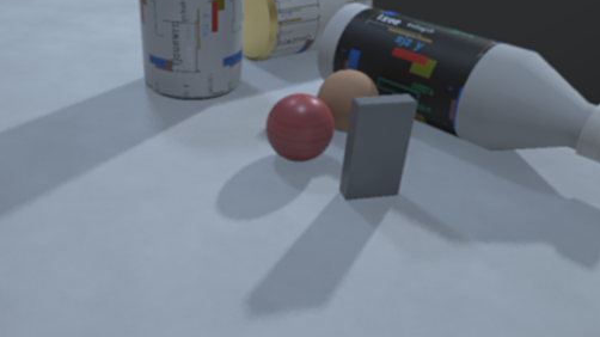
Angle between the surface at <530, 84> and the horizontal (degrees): 45 deg
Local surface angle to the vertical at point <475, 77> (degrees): 35 deg
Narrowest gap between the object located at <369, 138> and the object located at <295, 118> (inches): 0.8 inches
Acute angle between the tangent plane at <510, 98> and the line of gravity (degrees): 24 deg
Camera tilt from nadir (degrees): 59 deg
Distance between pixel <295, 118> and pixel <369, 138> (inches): 1.8 inches
